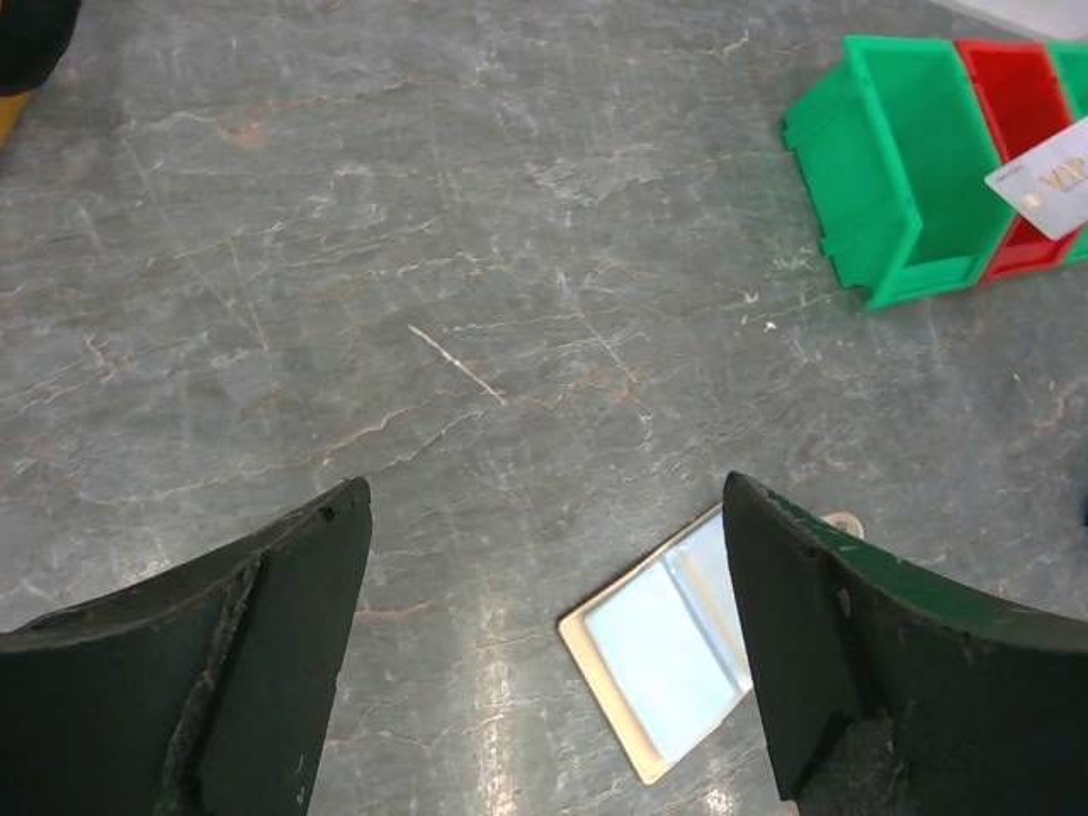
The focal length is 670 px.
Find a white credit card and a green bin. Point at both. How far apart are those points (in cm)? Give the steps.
White credit card: pixel (1044, 182), depth: about 39.1 cm
Green bin: pixel (889, 140), depth: about 44.2 cm
Gap across the image: about 8.0 cm
Depth gap = 44.2 - 39.1 = 5.1 cm
Straight-line distance = sqrt(gap across the image^2 + depth gap^2) = sqrt(8.0^2 + 5.1^2) = 9.5 cm
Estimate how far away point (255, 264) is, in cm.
34.4
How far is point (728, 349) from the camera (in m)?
0.453
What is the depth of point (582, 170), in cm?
43.7
